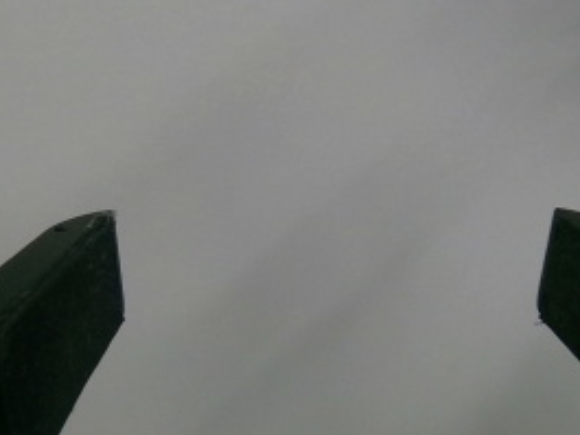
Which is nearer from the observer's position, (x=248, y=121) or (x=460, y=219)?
(x=460, y=219)

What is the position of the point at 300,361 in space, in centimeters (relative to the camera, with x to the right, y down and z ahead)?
(0.4, 5.4, 18.0)

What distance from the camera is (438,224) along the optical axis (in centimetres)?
19.6

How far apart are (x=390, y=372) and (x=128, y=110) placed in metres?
0.17

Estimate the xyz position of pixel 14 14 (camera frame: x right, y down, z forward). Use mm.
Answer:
(-164, -121, 272)

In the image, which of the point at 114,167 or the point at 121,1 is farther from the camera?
the point at 121,1

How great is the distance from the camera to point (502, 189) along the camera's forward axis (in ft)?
0.65

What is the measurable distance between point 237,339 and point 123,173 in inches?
3.79

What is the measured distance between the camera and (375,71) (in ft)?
0.75

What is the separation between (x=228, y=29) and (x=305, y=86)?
5.8cm

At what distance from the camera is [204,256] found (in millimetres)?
200

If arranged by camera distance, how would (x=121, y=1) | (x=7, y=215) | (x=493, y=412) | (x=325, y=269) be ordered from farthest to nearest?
1. (x=121, y=1)
2. (x=7, y=215)
3. (x=325, y=269)
4. (x=493, y=412)

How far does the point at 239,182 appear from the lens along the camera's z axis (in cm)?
21.2

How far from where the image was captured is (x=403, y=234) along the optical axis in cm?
19.5

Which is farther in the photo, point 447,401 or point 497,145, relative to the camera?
point 497,145

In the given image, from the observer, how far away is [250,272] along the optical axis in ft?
0.64

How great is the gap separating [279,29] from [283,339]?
159mm

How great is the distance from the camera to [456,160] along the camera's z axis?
0.21 metres

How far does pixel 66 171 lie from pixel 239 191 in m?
0.09

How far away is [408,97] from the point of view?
0.726 ft

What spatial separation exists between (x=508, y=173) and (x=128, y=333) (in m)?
0.17

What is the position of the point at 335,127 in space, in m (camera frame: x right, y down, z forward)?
(0.021, -0.042, 0.219)

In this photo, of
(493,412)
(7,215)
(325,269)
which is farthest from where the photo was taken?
(7,215)
